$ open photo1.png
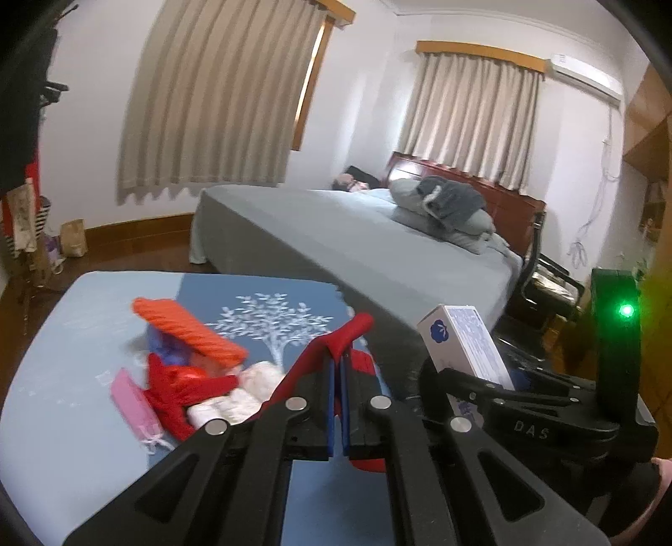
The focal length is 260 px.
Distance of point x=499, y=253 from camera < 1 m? no
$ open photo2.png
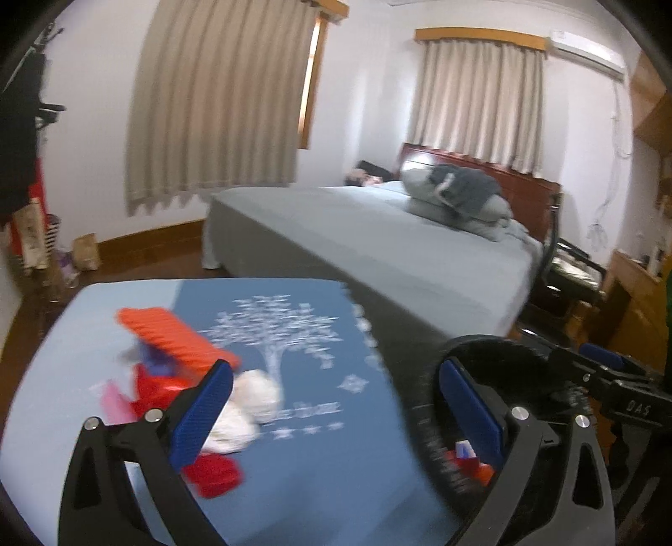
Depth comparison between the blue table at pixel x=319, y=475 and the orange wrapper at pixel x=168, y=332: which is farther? the orange wrapper
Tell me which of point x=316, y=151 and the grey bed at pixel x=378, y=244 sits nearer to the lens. the grey bed at pixel x=378, y=244
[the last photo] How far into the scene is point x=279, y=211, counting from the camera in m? 1.15 m
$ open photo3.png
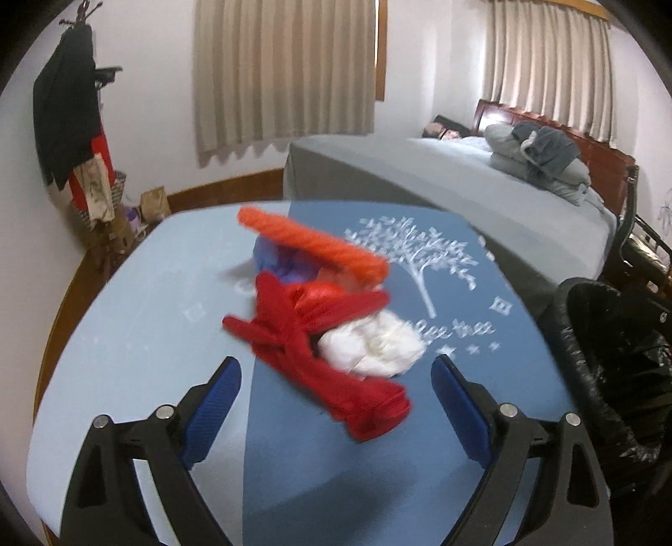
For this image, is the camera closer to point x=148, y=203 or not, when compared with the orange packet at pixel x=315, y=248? no
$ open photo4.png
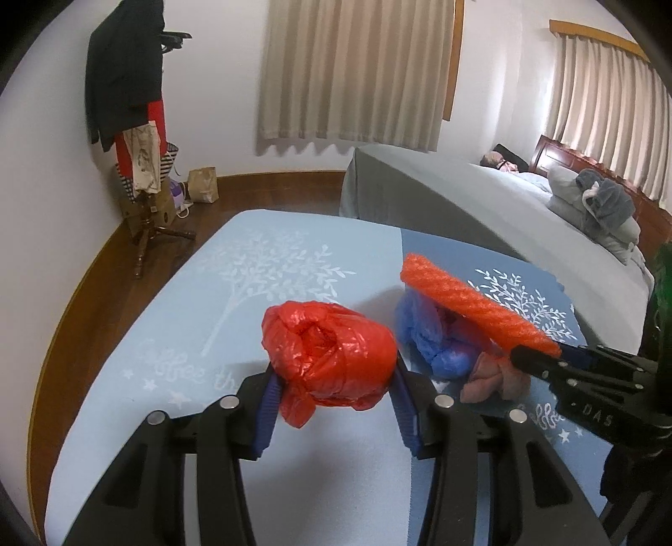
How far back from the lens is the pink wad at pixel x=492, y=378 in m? 0.17 m
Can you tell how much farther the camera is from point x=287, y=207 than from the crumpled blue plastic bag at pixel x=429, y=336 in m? 1.53 m
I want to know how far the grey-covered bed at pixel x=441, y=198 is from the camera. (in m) 0.87 m
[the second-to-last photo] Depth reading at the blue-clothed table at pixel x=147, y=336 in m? 0.21 m
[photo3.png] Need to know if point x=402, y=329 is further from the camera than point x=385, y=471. yes
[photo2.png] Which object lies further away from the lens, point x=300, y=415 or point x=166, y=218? point x=166, y=218
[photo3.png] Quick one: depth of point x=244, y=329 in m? 0.21 m
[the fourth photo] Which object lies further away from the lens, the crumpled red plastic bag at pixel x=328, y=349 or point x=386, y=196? point x=386, y=196
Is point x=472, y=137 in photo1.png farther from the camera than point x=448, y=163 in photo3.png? yes
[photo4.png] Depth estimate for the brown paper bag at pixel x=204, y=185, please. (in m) 1.57 m
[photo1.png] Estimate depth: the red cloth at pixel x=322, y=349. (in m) 0.11 m
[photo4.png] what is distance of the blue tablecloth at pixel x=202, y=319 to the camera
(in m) 0.22 m
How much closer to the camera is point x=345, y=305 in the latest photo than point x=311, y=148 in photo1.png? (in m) 2.21 m
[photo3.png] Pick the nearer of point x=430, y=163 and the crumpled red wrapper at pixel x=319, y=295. the crumpled red wrapper at pixel x=319, y=295
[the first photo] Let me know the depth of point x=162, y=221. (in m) 1.69 m
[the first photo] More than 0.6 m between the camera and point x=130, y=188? yes
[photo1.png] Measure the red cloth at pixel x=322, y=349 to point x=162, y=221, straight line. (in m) 2.19 m
